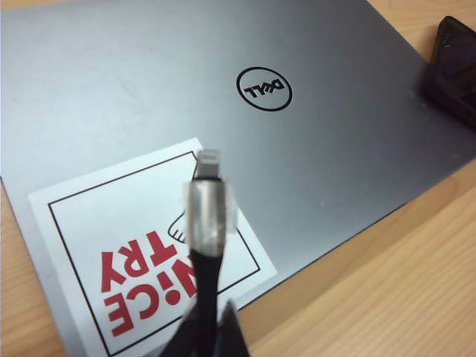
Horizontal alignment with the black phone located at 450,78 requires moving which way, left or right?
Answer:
Right
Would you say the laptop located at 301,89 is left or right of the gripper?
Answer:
Right
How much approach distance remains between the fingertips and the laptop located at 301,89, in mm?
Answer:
179 millimeters
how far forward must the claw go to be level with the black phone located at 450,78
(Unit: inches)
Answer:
8.8 inches
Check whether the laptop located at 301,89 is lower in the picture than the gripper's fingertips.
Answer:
No
